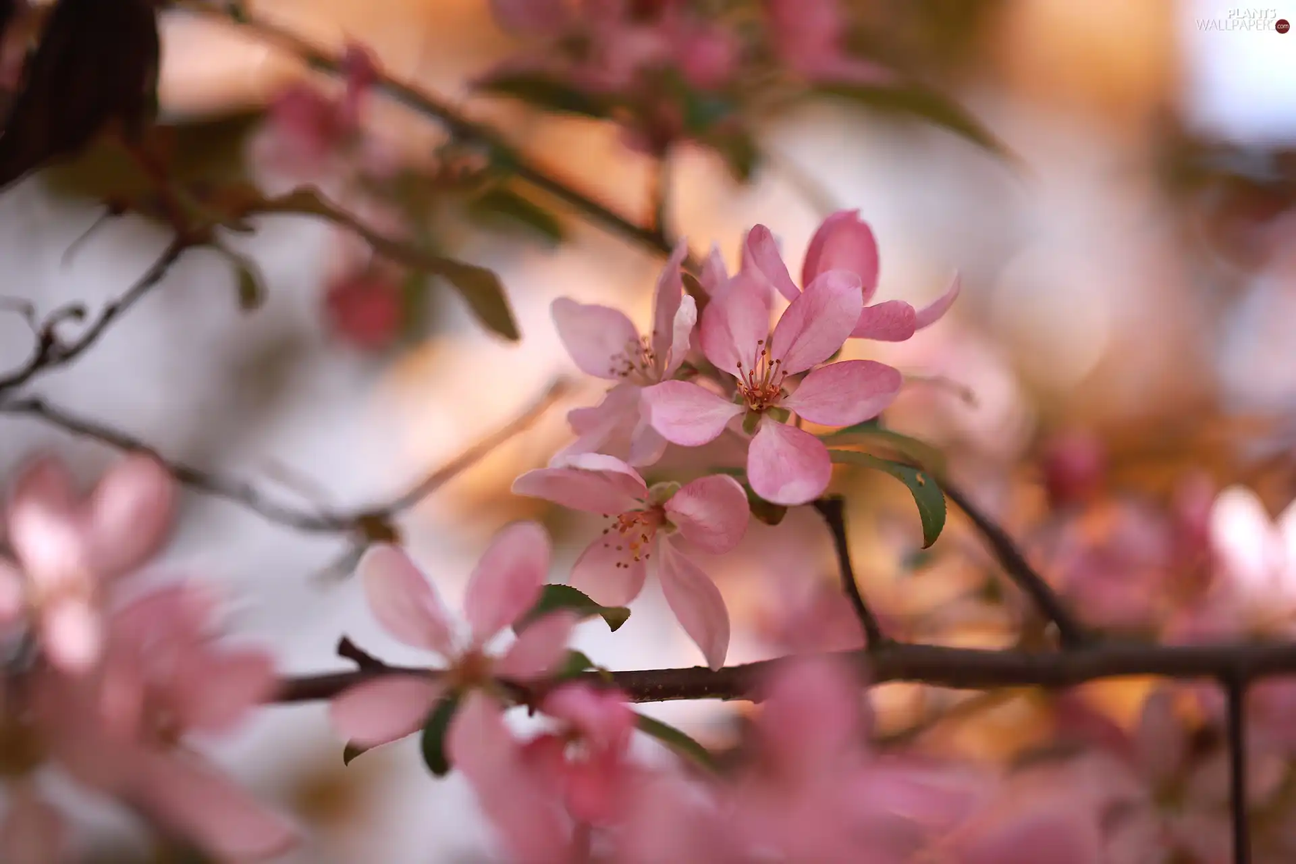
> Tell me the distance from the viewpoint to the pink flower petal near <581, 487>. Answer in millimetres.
182
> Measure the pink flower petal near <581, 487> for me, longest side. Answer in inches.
0.8
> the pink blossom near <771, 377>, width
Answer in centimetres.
3.3
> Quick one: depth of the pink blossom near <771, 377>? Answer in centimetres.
19.1
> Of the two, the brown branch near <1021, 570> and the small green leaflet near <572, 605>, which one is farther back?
brown branch
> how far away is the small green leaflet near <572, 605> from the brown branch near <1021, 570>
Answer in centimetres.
9.1
